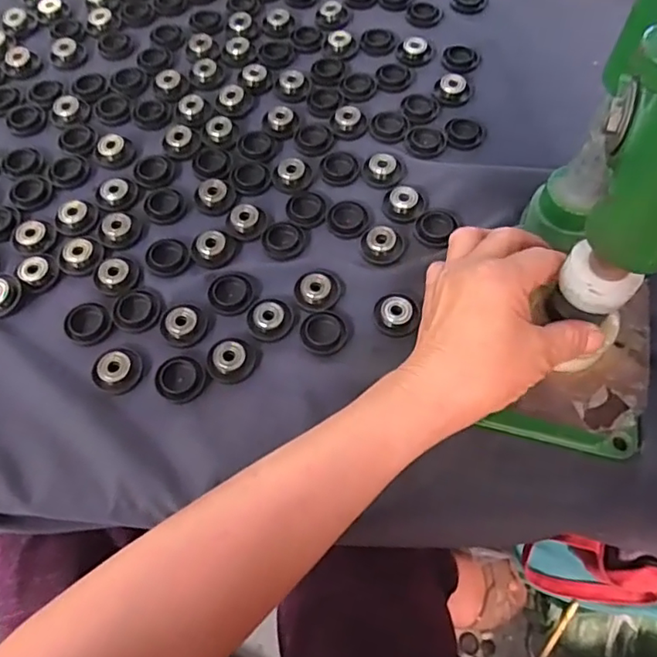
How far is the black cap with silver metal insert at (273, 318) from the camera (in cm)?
39.9
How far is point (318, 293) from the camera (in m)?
0.40
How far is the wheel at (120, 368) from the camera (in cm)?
38.3
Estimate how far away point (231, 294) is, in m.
0.41
